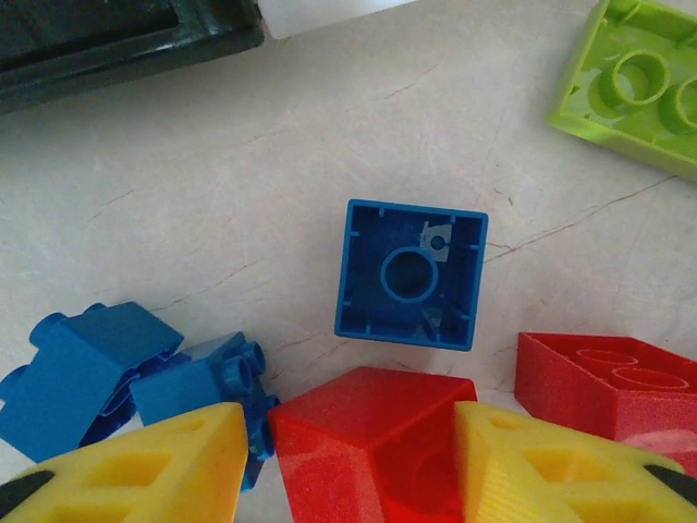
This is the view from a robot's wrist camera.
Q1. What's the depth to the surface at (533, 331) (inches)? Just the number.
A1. 4.7

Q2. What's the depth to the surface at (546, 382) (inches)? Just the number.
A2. 4.0

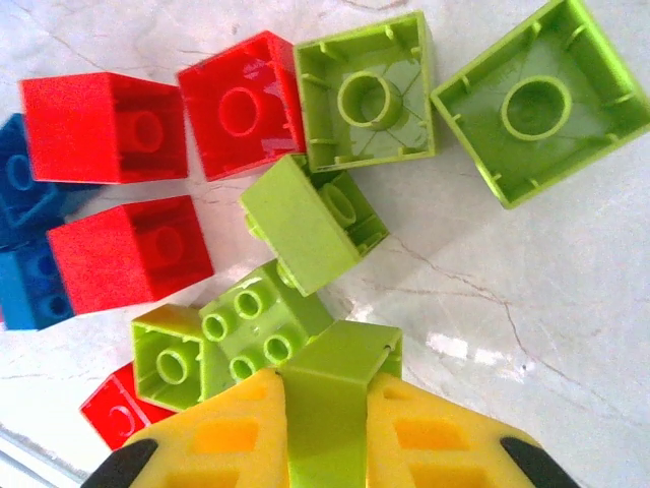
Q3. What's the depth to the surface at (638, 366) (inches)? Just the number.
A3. 4.1

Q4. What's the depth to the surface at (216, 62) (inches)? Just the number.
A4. 4.2

